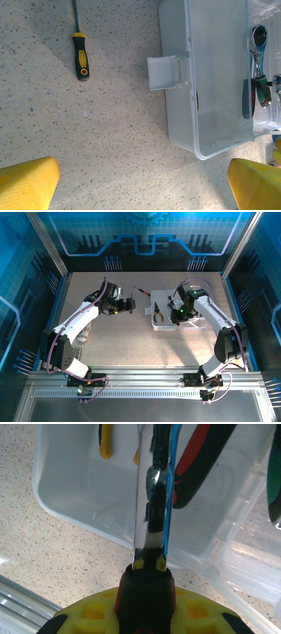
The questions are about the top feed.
For alignment with the yellow-and-black screwdriver @ (80,61), the direction of travel is left.
In this image, the small ratchet wrench @ (257,43) sits on the gripper's right.
The fingertips would draw level with the small ratchet wrench @ (257,43) after a forward move of 21 centimetres.
Projected onto the approach axis, the distance from the fingertips to the yellow-and-black screwdriver @ (80,61) comes to 15 centimetres.
